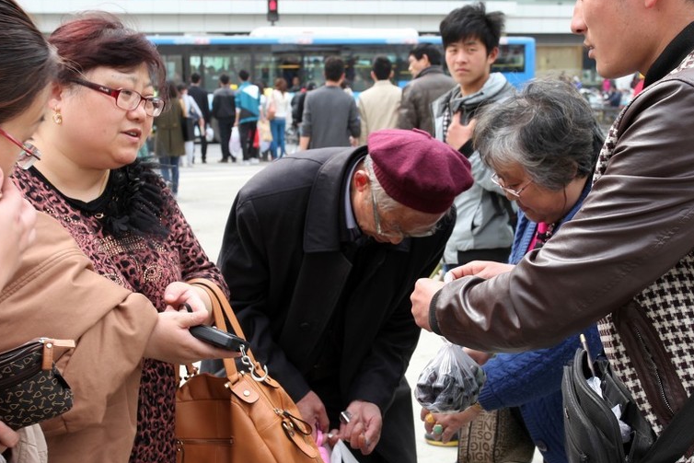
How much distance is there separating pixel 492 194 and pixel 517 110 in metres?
2.06

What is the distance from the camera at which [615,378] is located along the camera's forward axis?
4.94 ft

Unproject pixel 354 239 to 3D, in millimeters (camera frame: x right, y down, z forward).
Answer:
(23, 25, 2396)

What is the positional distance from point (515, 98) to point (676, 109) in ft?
3.08

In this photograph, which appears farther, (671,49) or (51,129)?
(51,129)

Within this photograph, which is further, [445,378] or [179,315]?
[445,378]

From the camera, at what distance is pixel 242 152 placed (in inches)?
740

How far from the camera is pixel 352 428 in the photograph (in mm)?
2451

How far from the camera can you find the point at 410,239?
2.51 m

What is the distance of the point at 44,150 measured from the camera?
1.93m

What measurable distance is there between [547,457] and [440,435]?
0.33m

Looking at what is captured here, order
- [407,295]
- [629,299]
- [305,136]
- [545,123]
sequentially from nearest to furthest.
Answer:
[629,299] → [545,123] → [407,295] → [305,136]

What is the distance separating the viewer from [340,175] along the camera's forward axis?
7.85ft

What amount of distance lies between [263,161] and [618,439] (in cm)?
1710

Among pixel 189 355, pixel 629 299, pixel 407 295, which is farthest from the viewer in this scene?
pixel 407 295

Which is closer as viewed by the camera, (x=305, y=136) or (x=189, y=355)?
(x=189, y=355)

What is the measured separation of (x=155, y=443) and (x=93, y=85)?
856mm

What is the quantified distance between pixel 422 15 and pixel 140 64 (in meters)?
36.6

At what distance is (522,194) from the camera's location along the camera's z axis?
218cm

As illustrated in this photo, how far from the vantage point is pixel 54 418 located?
156 cm

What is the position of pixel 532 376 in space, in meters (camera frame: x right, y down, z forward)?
(0.50, 0.39, 2.18)

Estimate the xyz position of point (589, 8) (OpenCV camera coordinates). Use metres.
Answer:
(0.47, -0.43, 1.58)

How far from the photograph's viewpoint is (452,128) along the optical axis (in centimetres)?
487
